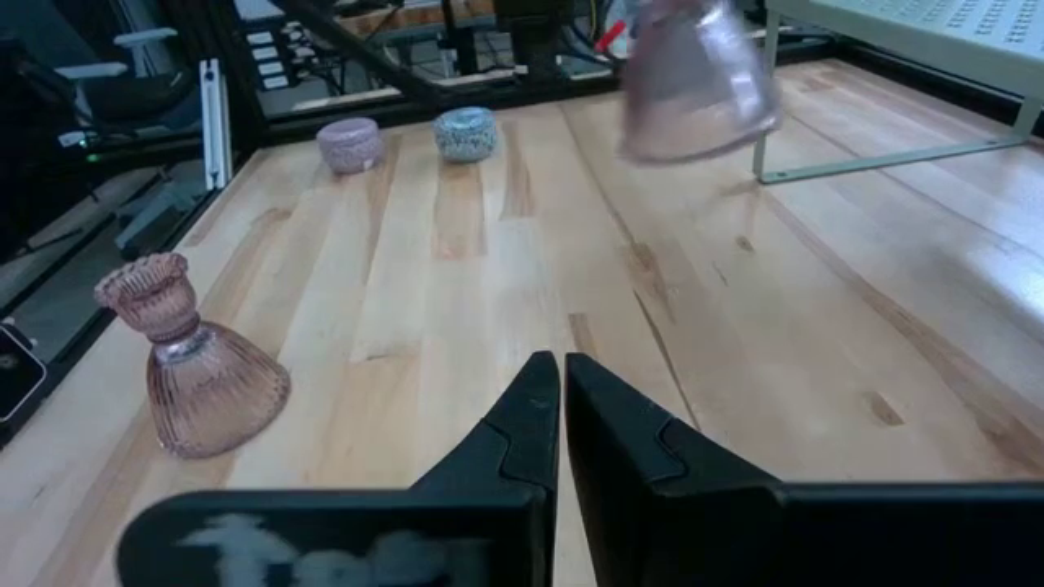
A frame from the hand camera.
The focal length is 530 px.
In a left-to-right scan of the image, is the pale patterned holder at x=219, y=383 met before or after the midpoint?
before
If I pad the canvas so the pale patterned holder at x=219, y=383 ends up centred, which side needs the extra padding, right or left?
left
